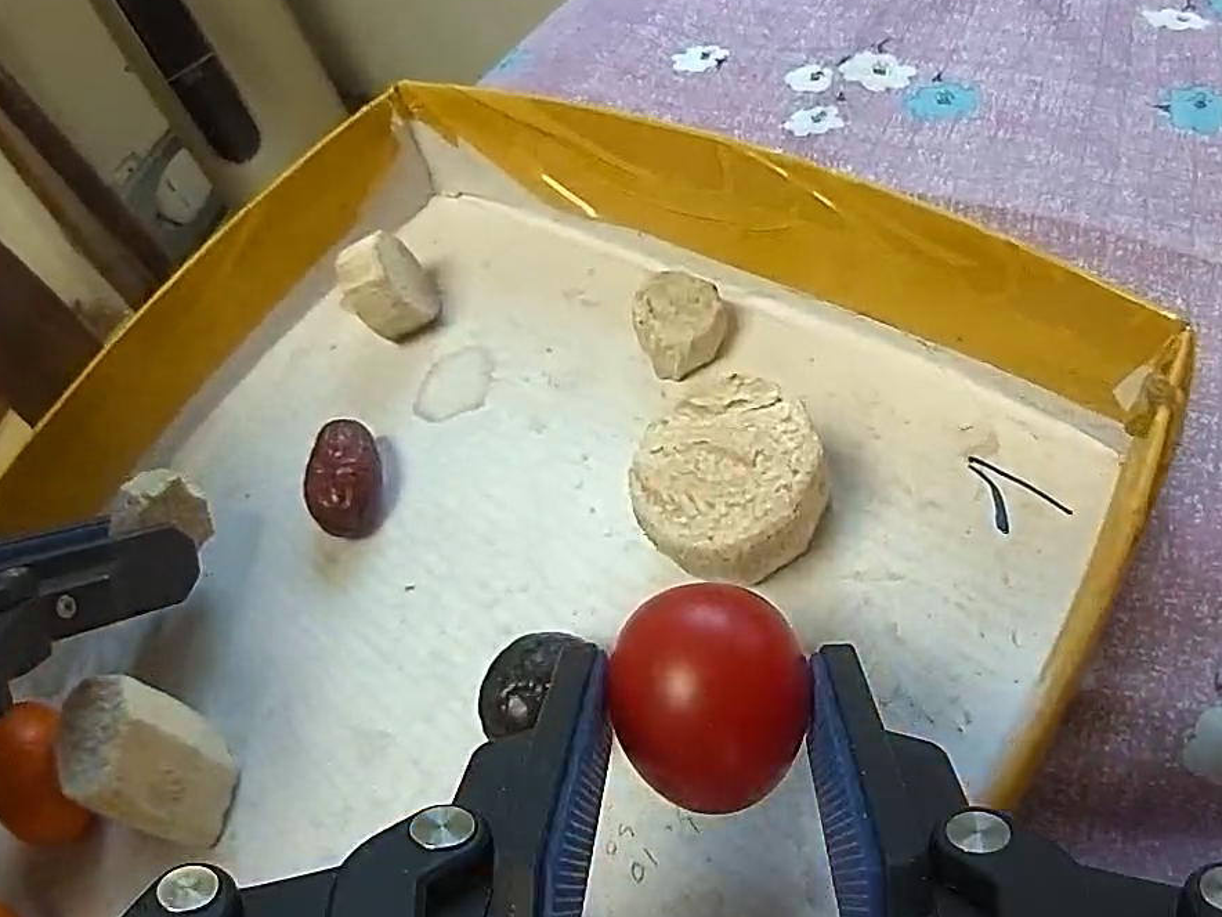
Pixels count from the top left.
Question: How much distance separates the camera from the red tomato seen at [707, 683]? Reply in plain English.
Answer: The red tomato seen at [707, 683] sits 10 centimeters from the camera.

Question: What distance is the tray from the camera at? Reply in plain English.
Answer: The tray lies at roughly 17 centimeters from the camera.

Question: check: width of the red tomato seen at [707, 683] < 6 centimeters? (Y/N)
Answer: Y

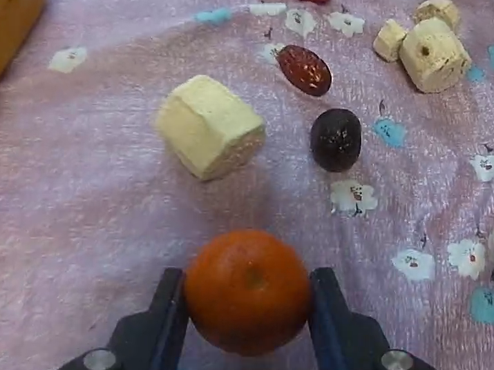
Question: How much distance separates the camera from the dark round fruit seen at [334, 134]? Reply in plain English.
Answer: The dark round fruit seen at [334, 134] sits 17 centimeters from the camera.

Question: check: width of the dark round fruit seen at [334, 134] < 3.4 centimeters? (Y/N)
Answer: Y

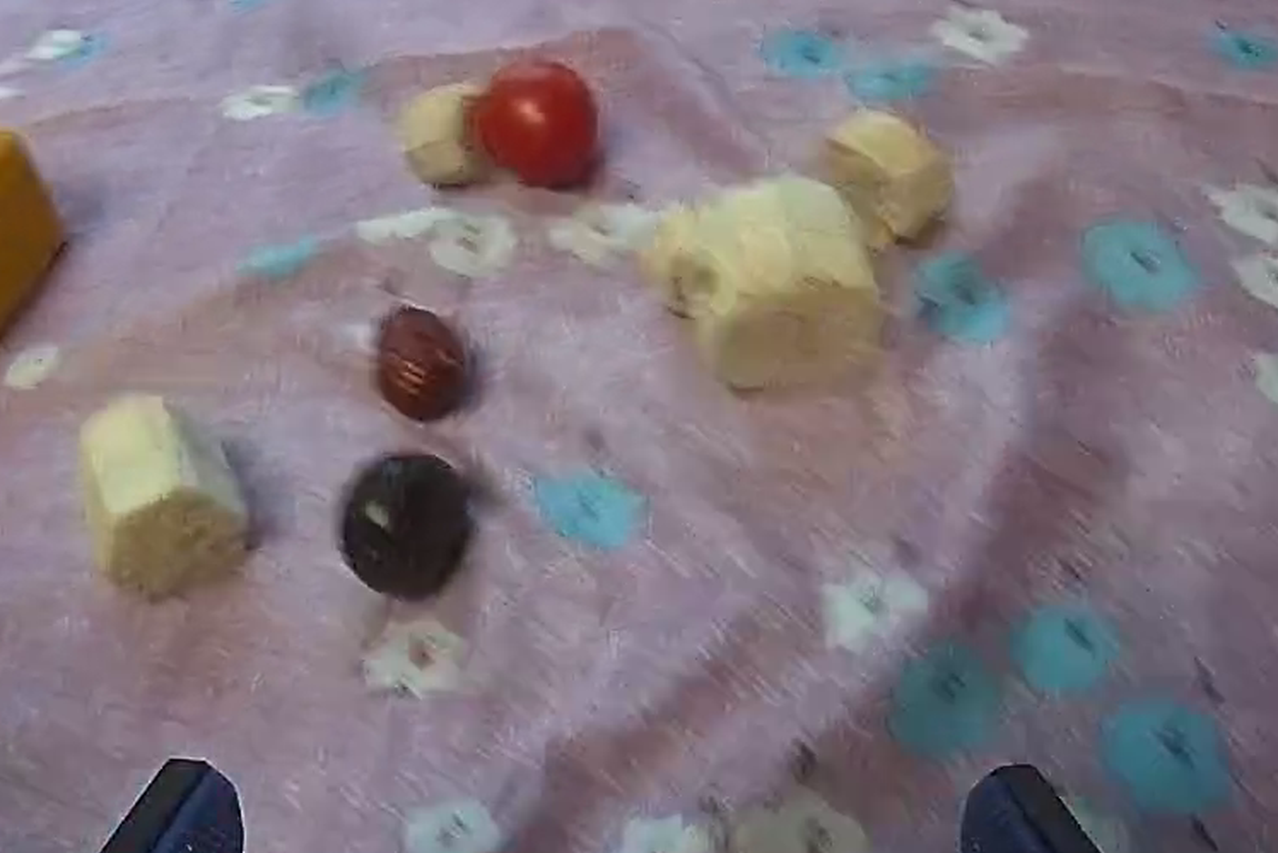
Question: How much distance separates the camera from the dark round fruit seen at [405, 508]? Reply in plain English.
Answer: The dark round fruit seen at [405, 508] sits 18 centimeters from the camera.

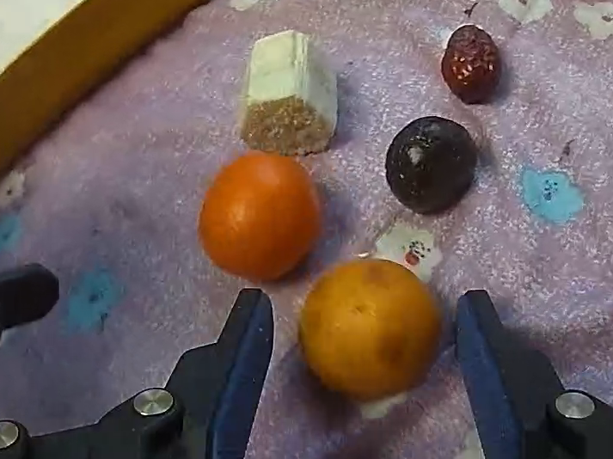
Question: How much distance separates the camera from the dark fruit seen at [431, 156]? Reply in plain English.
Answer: The dark fruit seen at [431, 156] sits 13 centimeters from the camera.

